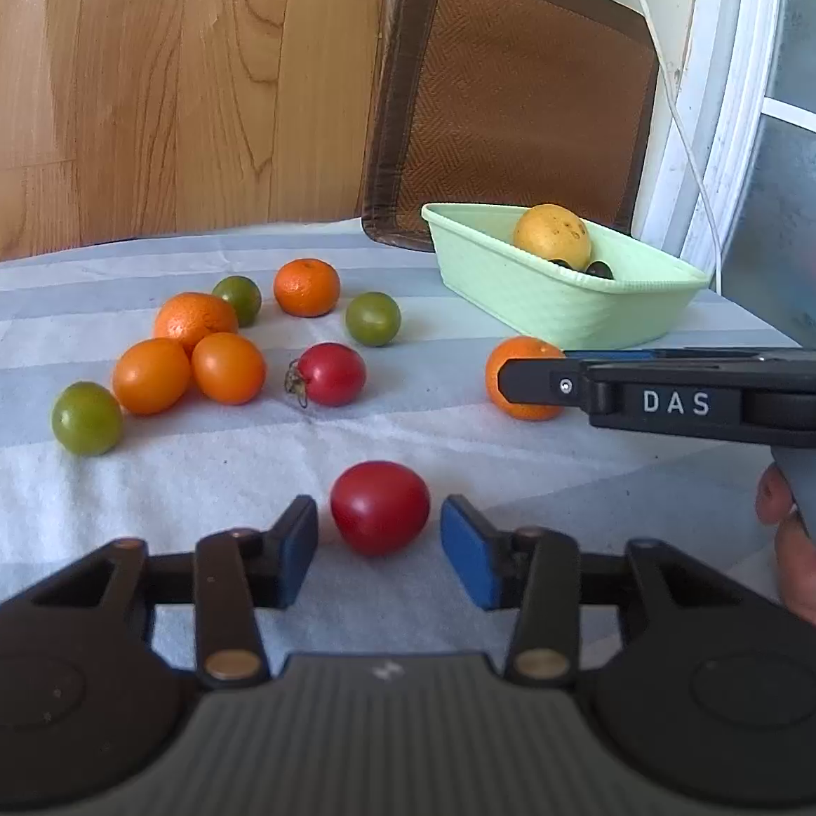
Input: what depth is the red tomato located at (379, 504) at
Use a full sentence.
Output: From the lens, the red tomato located at (379, 504) is about 14.4 centimeters away.
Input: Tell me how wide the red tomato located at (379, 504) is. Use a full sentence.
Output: A gripper closing on the red tomato located at (379, 504) needs an opening of about 2.9 centimeters.
